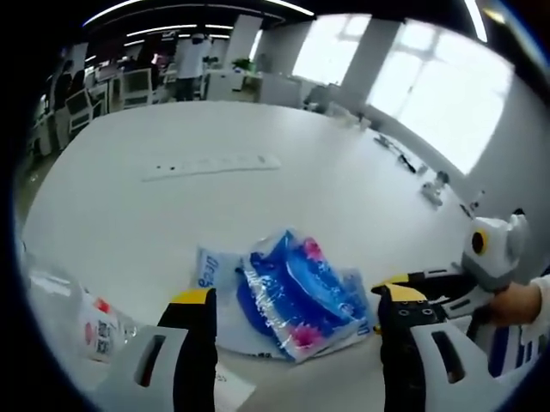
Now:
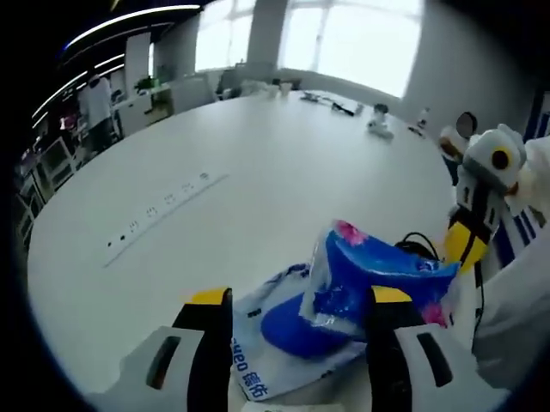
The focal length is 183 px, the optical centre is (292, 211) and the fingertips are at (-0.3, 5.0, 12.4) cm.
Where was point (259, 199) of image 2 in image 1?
[297, 198]
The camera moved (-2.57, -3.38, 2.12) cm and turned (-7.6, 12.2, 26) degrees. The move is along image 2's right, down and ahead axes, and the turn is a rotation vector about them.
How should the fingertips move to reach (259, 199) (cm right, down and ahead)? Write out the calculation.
Match in image 1: (297, 198)
Lens distortion: small
With the camera's turn undone = (297, 198) rotated by (7.6, -12.2, -26) degrees = (247, 181)
Parallax in y = 181 - 199 = -18 px
Pixels from centre = 181 - 211 = -30 px
Depth = (focal length × move down - pixels from centre × move ahead) / parallax = (183 × (-3.38) - (-30) × 2.12) / (-18) = (-618.54 - (-63.6)) / (-18) = -554.94 / (-18) = 30.8 cm
Right of the camera ≈ -5.7 cm
Down from the camera ≈ -2.1 cm
Offset = (right, down, depth) - fingertips = (-5.7, -2.1, 30.8) - (-0.3, 5.0, 12.4) = (-5.4, -7.1, 18.4) cm
Between the fingers? no
